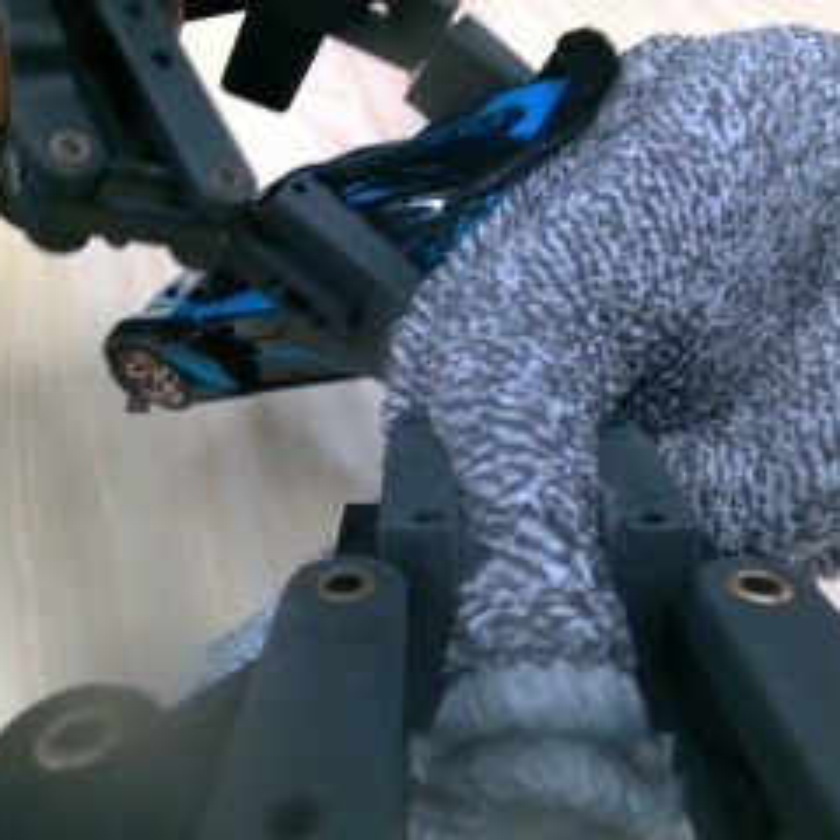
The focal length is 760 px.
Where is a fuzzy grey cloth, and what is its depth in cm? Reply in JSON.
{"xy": [796, 271], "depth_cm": 9.9}
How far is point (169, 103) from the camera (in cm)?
12.1
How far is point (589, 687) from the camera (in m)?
0.070
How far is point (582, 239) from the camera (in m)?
0.094
